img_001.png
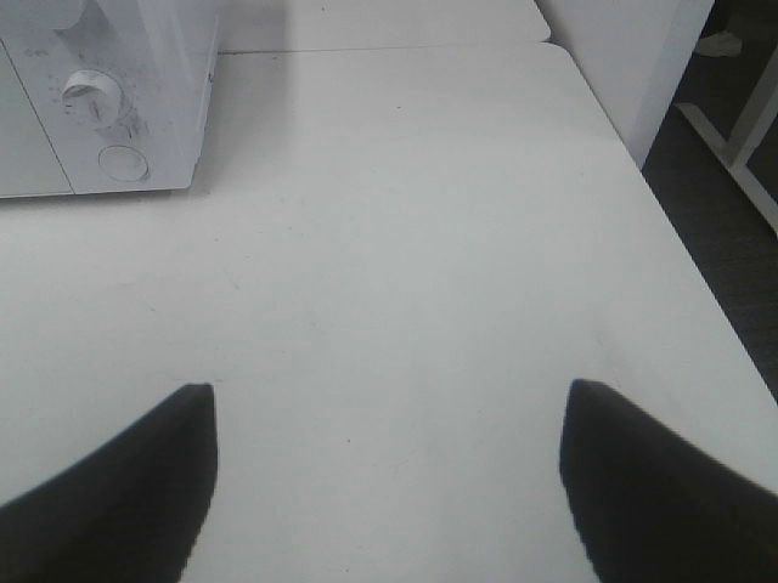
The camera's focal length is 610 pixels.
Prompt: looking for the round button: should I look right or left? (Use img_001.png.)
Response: left

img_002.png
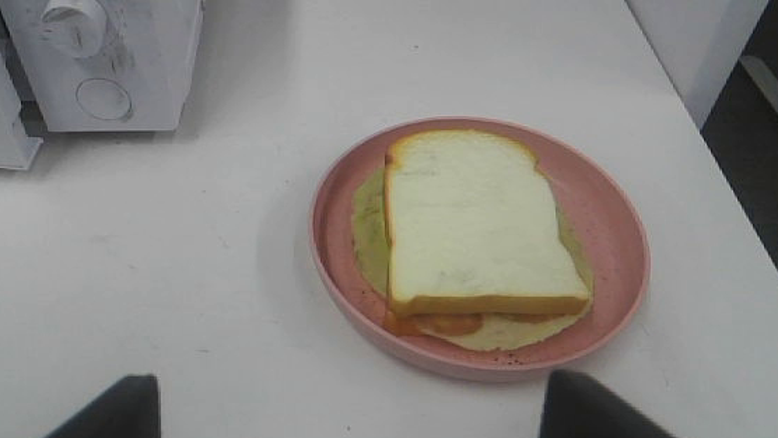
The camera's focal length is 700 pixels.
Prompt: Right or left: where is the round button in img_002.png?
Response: left

